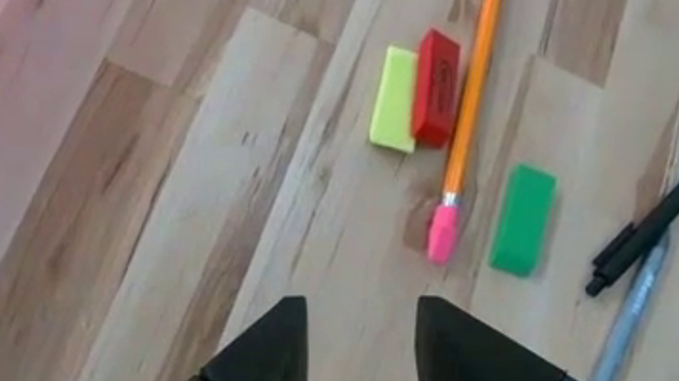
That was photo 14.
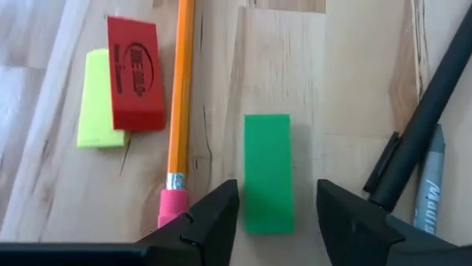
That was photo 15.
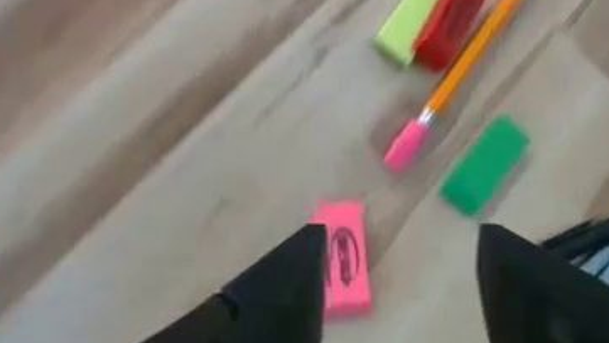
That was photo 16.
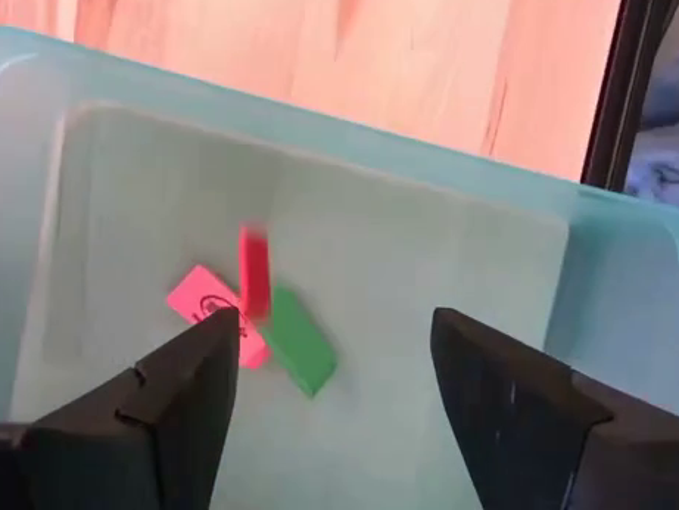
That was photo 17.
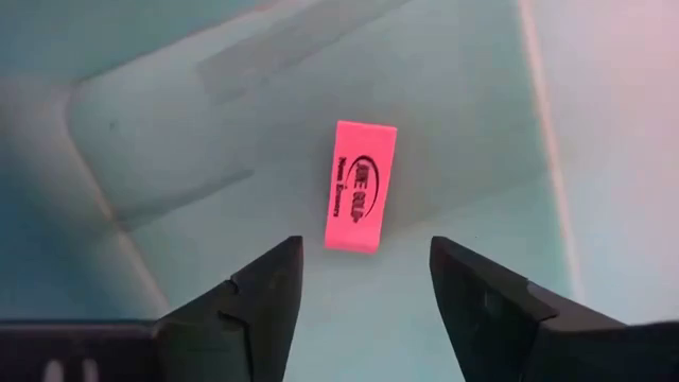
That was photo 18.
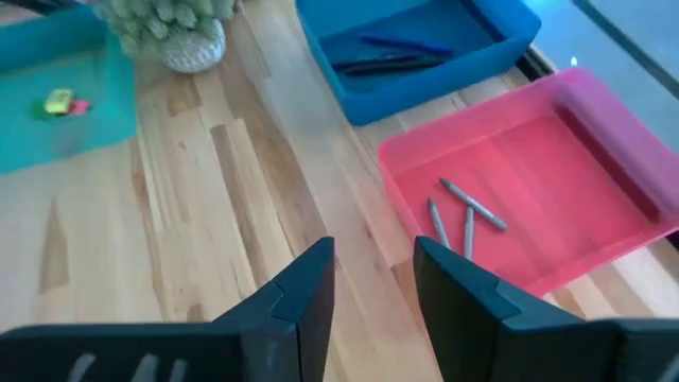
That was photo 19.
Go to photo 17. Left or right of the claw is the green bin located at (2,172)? For the green bin located at (2,172), it's left.
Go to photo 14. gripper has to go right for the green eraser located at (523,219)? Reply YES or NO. YES
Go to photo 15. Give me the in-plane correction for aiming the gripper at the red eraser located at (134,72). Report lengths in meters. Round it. 0.06 metres to the left and 0.05 metres up, then it's aligned.
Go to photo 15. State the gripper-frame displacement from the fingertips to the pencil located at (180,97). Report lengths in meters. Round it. About 0.04 metres to the left, 0.04 metres up and 0.01 metres forward.
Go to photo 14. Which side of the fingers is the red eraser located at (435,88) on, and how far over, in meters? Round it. 0.04 metres to the right to line up with the red eraser located at (435,88).
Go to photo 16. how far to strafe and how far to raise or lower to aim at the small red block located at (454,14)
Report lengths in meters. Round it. Shift it 0.03 metres to the right and 0.03 metres up.
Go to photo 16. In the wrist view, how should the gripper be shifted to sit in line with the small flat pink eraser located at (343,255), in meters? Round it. Move the gripper 0.02 metres to the left and 0.07 metres down.
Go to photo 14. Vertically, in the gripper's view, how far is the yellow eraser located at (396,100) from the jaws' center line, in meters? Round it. Approximately 0.01 metres up.
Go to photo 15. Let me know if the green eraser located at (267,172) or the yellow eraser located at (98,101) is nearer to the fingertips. That's the green eraser.
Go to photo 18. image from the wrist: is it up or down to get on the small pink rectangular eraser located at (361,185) Up, in its own frame.
